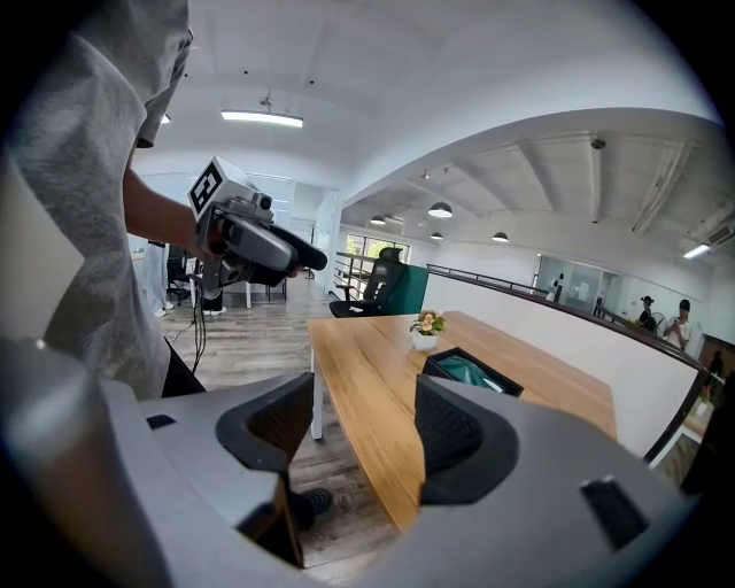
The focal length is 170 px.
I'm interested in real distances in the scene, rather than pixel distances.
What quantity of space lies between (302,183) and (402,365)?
3.830m

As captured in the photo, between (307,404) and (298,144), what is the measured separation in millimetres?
4184

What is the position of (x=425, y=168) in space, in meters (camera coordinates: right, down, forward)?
(0.665, -1.410, 1.713)

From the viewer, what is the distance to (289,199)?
10.160 feet

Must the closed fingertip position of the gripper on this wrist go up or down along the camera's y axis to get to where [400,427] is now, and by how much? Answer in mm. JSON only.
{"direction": "down", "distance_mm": 217}

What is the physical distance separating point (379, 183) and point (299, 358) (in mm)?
2610

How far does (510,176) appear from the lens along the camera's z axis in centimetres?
292.9

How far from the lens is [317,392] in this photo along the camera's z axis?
723mm

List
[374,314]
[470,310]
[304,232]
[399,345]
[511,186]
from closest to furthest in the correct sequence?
[399,345] → [470,310] → [374,314] → [511,186] → [304,232]

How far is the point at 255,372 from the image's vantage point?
1245mm

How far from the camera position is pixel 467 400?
0.190ft

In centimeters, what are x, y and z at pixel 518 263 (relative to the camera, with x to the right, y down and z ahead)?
(479.6, -82.7, 446.4)

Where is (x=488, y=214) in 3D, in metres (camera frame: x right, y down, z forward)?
(4.126, -2.583, 4.947)

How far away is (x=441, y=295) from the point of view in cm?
129.9

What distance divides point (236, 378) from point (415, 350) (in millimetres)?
1444

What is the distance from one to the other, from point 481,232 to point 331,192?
16.890 ft

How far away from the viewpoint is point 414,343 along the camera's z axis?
59.2cm

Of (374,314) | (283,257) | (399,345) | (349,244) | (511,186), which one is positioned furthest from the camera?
(349,244)

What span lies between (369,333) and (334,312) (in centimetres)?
114.1

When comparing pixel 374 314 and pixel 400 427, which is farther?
pixel 374 314

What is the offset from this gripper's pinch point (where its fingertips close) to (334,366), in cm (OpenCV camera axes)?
(-8.3, 15.6, 33.1)

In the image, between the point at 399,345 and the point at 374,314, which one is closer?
the point at 399,345

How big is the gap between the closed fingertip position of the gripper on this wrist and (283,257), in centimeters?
11.7

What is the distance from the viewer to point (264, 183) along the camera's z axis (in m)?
2.767

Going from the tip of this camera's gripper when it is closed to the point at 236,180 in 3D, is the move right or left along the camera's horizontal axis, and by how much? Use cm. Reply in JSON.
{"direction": "left", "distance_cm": 15.2}

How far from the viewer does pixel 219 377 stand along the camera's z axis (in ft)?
3.485

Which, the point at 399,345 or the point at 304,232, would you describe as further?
the point at 304,232
